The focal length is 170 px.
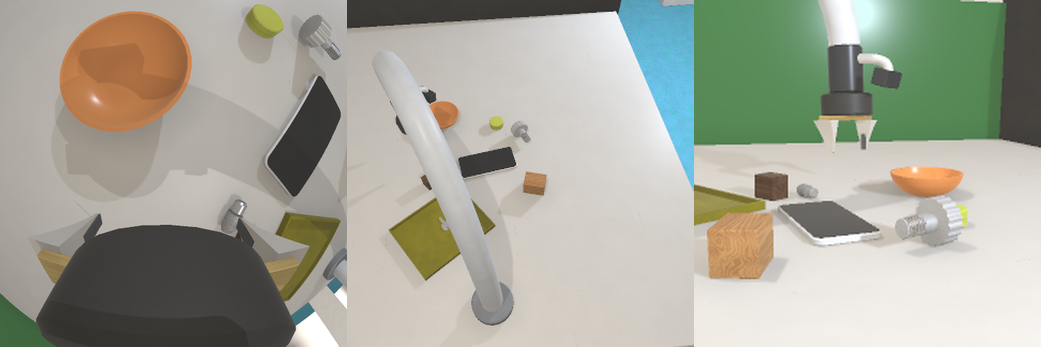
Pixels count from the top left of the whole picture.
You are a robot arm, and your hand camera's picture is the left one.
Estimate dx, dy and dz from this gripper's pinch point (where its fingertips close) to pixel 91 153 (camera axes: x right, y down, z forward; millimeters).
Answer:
(-76, -51, 44)

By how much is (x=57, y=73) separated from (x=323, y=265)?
56.8 cm

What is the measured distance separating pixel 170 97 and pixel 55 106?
0.391 ft

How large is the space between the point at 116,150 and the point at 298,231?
259mm

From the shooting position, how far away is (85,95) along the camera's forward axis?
0.397 feet

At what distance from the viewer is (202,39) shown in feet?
0.411

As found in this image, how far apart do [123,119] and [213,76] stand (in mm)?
92

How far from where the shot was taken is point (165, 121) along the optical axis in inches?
5.69

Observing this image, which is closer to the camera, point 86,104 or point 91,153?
point 86,104

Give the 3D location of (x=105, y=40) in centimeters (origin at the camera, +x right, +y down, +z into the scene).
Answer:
(-6.1, -12.0, 10.8)

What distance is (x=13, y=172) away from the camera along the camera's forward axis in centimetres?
14.4

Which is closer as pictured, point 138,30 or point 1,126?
point 138,30

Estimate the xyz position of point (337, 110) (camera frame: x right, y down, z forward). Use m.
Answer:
(0.226, -0.087, 0.140)

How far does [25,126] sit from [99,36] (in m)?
0.128

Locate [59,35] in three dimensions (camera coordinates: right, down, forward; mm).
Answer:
(-126, -154, 110)

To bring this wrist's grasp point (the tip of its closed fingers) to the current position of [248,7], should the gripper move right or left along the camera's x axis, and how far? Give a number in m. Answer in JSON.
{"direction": "right", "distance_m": 0.092}

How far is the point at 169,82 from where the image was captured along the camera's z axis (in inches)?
4.93

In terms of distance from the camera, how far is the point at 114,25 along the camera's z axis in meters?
0.098

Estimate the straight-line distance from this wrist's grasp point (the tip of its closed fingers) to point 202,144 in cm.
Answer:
8.1

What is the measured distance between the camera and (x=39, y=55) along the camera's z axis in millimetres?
113

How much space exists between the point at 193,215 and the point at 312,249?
0.790 feet

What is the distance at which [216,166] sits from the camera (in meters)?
0.157

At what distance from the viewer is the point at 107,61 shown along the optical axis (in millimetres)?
122
